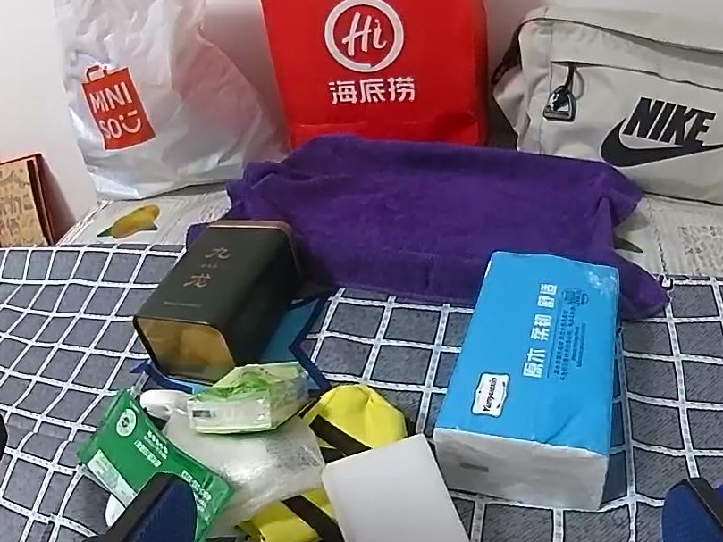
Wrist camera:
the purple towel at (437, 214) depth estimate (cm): 51.1
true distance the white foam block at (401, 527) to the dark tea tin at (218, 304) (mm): 193
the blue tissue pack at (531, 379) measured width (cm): 8.7
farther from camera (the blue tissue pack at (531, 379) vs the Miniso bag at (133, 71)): Miniso bag
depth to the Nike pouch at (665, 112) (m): 0.484
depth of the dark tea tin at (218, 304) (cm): 34.1
